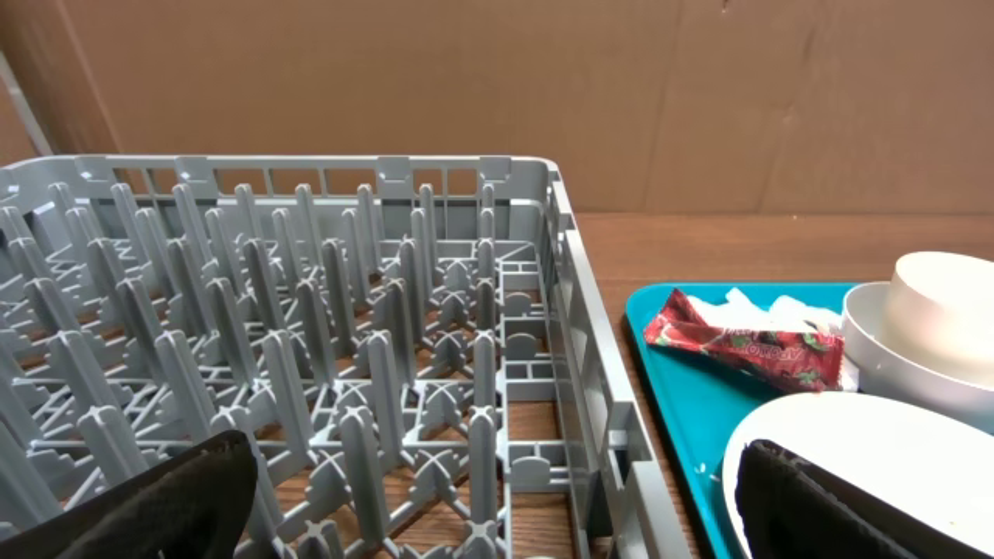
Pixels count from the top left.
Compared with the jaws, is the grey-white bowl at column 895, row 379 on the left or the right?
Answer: Right
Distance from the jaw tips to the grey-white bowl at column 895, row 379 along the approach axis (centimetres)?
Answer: 17.9cm
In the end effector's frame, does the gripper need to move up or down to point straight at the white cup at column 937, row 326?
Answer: Down
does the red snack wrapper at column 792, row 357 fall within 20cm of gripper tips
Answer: No
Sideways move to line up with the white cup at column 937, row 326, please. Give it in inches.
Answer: Right by 9.9in
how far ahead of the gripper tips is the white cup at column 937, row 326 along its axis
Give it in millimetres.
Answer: 174mm
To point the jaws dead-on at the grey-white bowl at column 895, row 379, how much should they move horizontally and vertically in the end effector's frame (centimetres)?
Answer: Right by 24.5cm, down by 11.7cm
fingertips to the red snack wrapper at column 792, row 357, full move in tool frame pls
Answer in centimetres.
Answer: Right by 19.1cm, down by 11.4cm, forward by 19.9cm
